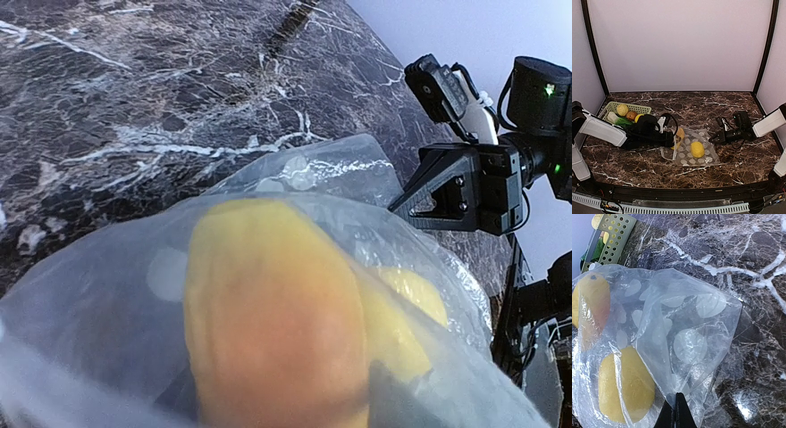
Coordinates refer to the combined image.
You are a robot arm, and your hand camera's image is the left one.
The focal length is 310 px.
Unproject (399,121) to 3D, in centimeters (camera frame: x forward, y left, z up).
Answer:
(37.6, -16.3, 12.5)

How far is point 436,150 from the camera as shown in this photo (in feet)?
0.75

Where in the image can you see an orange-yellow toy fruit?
(276, 321)

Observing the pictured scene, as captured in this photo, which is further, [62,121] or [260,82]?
[260,82]

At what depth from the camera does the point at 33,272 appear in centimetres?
10.7

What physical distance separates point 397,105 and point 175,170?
0.35 metres

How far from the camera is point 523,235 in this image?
0.53 meters

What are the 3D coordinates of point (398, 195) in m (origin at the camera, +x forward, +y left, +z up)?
(0.219, -0.090, 0.014)

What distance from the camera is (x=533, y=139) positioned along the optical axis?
0.712 ft

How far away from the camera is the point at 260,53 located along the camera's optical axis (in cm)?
26.6

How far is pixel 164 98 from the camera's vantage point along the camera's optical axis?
0.19 m

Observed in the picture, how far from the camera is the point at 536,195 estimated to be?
0.49 metres

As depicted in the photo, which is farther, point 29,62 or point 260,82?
point 260,82

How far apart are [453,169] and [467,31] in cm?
48.6

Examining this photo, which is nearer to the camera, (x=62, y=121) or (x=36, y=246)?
(x=36, y=246)

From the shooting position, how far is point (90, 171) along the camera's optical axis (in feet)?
0.47

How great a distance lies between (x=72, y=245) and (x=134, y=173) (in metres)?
0.05

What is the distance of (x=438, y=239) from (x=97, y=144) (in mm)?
328
